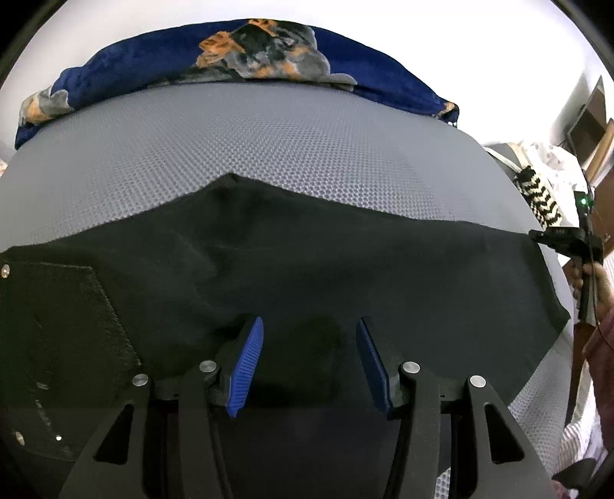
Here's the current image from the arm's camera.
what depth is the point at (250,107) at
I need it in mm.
The point at (250,107) sits about 255 millimeters away.
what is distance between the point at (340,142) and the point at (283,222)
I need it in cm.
About 16 centimeters.
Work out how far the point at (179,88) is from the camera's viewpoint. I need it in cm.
26 centimeters.
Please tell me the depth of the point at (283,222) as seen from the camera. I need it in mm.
Looks like 161 millimeters.
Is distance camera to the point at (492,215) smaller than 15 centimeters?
no
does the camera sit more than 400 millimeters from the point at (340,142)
no
